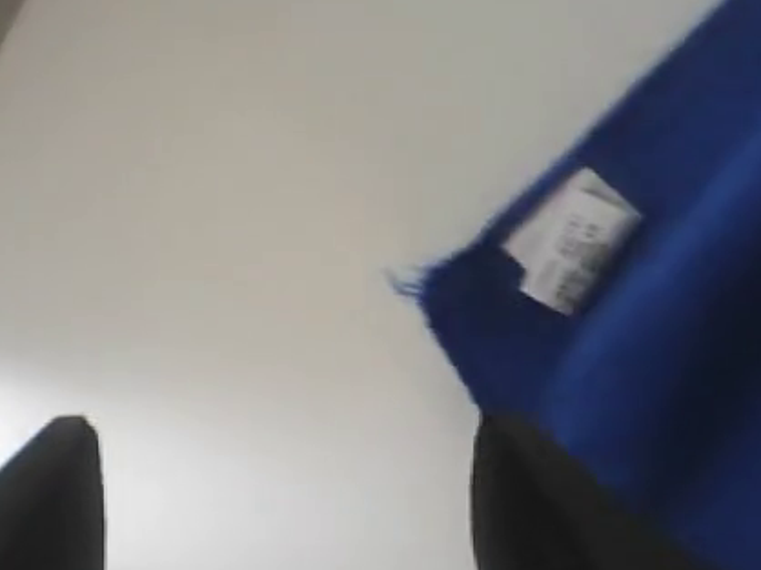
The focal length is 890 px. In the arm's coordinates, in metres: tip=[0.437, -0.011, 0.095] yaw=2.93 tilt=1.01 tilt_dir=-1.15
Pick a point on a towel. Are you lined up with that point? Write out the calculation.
Towel: pixel (714, 337)
Going straight down, the gripper lands at: (582, 525)
Error right in the image ~ 0.031 m
Error up in the image ~ 0.031 m
Image right, in the arm's axes = (cos(yaw), sin(yaw)) = (cos(2.93), sin(2.93)) = (-0.978, 0.210)
Image up, in the arm's axes = (-sin(yaw), cos(yaw)) = (-0.210, -0.978)
Move = error right * image right + error up * image up = 0.031 * (-0.978, 0.210) + 0.031 * (-0.210, -0.978) = (-0.037, -0.024) m
New position = tip + move = (0.437, -0.011) + (-0.037, -0.024) = (0.400, -0.035) m
Distance to move = sqrt((-0.037)**2 + (-0.024)**2) = 0.044 m
Lined up (within 0.02 m)? 0.044 >= 0.02, so no
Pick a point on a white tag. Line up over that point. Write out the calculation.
White tag: pixel (572, 264)
Going straight down, the gripper lands at: (582, 525)
Error right in the image ~ 0.005 m
Error up in the image ~ 0.053 m
Image right, in the arm's axes = (cos(yaw), sin(yaw)) = (cos(2.93), sin(2.93)) = (-0.978, 0.210)
Image up, in the arm's axes = (-sin(yaw), cos(yaw)) = (-0.210, -0.978)
Move = error right * image right + error up * image up = 0.005 * (-0.978, 0.210) + 0.053 * (-0.210, -0.978) = (-0.016, -0.051) m
New position = tip + move = (0.437, -0.011) + (-0.016, -0.051) = (0.421, -0.062) m
Distance to move = sqrt((-0.016)**2 + (-0.051)**2) = 0.053 m
Lined up already (within 0.02 m)? 0.053 >= 0.02, so no
